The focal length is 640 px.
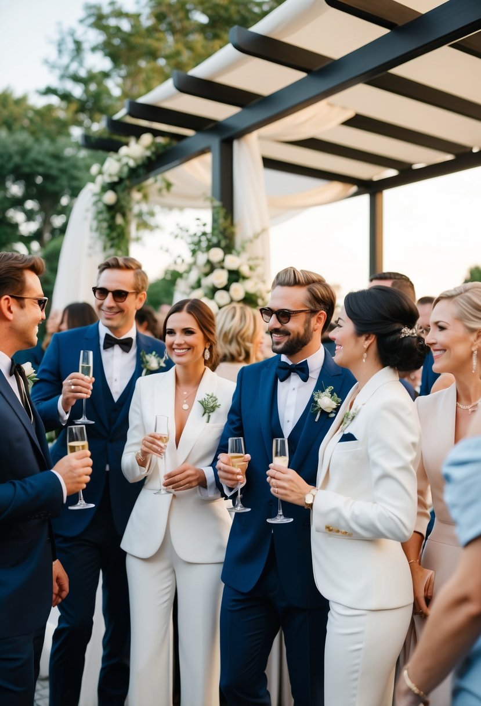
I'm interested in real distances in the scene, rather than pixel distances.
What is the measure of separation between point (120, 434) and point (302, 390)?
1.17 meters

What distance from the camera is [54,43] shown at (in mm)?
23078

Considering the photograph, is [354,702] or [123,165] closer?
[354,702]

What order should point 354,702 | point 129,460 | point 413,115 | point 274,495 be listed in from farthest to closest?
point 413,115
point 129,460
point 274,495
point 354,702

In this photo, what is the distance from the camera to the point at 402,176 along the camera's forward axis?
8.19m

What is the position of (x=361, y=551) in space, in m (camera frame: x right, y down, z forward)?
(0.45, 0.74, 2.38)

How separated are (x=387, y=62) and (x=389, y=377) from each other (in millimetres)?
2973

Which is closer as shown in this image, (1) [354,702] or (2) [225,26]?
(1) [354,702]

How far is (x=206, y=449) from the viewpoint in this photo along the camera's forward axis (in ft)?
10.5

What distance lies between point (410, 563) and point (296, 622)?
56 cm

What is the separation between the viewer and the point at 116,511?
352 cm

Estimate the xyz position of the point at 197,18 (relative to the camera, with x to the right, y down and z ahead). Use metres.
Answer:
(-1.40, -10.91, 21.03)

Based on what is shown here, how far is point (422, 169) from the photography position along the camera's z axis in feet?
25.9

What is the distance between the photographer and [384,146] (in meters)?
7.43

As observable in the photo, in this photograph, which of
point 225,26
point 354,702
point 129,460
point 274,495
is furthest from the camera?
point 225,26

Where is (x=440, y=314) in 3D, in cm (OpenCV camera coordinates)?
(84, -16, 272)

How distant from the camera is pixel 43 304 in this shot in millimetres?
2729

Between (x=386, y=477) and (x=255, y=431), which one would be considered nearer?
(x=386, y=477)

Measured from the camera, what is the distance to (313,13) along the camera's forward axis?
15.6 feet

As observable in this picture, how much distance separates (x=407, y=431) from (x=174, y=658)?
2.52m

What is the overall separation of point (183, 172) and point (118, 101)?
1652 centimetres

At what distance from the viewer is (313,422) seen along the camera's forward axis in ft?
9.32

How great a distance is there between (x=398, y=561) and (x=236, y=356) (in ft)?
8.02
